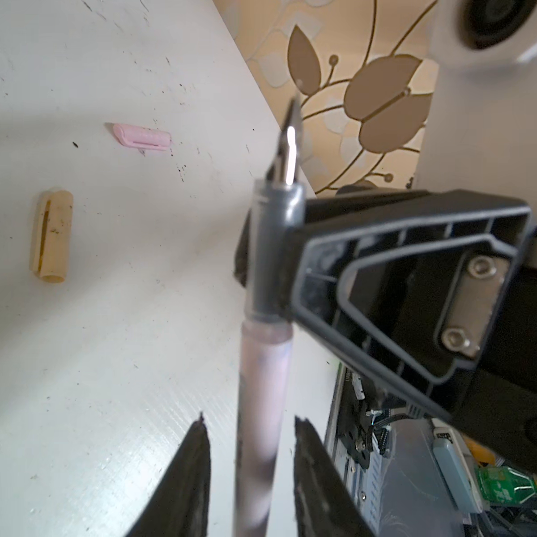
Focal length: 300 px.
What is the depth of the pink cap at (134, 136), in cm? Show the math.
Real span ≈ 5.3 cm
Endpoints: (113, 133), (170, 143)
Span in the image = √((170 - 113)² + (143 - 133)²) = 58 px
Distance = focal length · real span / span in the image = 300 · 5.3 / 58 = 27.4 cm
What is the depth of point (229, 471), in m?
0.236
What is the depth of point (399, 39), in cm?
51.0
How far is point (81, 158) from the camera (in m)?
0.226
